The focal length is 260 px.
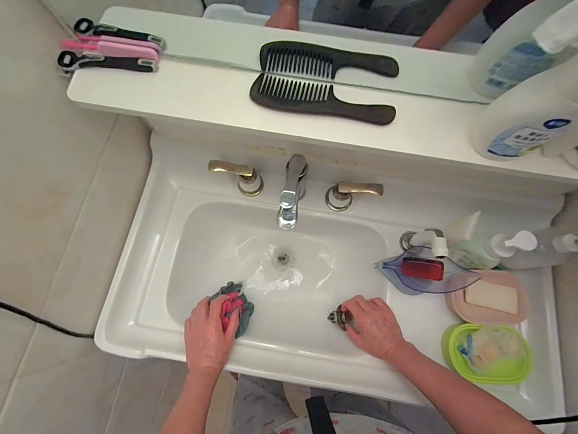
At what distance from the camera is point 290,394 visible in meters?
0.75

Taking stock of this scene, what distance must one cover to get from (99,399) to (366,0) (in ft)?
3.75

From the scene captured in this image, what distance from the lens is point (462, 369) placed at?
20.24 inches

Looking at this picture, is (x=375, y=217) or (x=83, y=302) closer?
(x=83, y=302)

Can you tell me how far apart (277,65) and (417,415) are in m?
0.69

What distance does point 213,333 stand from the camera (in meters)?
0.50

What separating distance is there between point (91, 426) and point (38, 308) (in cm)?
35.6

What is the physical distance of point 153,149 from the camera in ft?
1.93

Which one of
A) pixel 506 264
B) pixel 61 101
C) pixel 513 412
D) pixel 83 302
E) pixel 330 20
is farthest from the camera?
pixel 330 20

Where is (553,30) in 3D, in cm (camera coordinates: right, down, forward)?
(21.7, -15.3, 21.5)

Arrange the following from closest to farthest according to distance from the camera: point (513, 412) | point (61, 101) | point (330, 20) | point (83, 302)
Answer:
1. point (513, 412)
2. point (61, 101)
3. point (83, 302)
4. point (330, 20)

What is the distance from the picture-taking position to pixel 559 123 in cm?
26.7

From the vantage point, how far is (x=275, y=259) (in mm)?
716

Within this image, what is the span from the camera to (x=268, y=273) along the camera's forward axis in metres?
0.70

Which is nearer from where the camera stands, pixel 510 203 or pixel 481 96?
pixel 481 96

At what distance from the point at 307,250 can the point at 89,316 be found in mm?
501

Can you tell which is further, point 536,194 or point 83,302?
point 536,194

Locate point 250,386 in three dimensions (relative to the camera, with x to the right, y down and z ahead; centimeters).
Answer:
(-10.8, 46.7, 71.3)

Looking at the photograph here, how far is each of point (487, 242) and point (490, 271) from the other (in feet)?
0.32

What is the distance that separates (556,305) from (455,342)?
0.22 metres

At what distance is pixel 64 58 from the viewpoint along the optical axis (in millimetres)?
354

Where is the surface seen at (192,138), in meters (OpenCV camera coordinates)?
(-0.215, -0.174, 0.574)

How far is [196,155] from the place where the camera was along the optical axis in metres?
0.59
